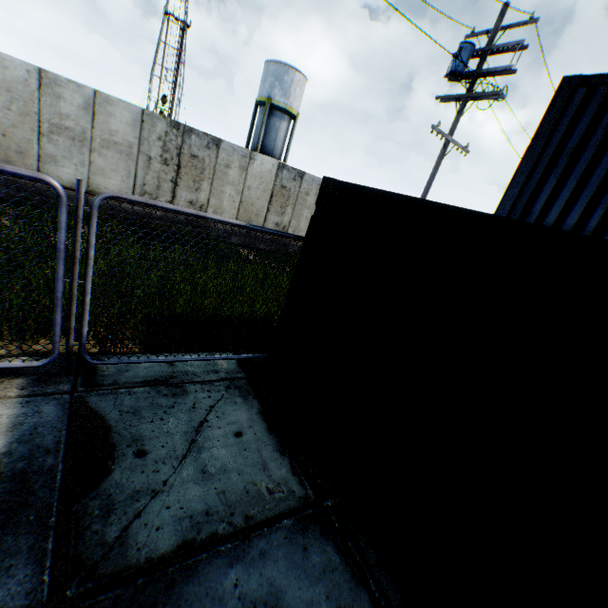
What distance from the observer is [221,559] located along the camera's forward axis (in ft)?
7.70

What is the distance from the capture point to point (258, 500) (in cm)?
287

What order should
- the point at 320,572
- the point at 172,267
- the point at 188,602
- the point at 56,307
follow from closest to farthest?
the point at 188,602 < the point at 320,572 < the point at 56,307 < the point at 172,267

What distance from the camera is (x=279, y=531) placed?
105 inches

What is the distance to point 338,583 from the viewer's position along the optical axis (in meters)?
2.44

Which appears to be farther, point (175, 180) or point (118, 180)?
point (175, 180)

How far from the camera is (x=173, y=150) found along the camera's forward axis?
1029cm

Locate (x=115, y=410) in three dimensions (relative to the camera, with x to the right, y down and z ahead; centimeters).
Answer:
(-204, 116, 329)

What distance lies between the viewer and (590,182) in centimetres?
504

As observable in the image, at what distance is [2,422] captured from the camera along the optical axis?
2795 millimetres

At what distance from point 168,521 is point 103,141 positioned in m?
10.8

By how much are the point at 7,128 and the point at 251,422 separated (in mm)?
10574

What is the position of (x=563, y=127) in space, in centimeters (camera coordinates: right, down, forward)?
(460, -312, 538)

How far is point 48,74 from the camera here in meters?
8.14

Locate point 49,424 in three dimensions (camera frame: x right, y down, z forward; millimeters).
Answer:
(-2441, 1154, 2920)

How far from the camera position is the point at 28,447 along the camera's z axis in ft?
8.72

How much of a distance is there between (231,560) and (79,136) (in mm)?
11337

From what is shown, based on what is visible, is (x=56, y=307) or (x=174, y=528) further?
(x=56, y=307)

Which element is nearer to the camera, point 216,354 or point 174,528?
point 174,528

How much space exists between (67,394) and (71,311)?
91 cm

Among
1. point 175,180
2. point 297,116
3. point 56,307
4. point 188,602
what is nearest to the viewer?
point 188,602

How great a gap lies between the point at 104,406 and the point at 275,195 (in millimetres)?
11118

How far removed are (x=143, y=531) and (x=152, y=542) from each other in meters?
0.12
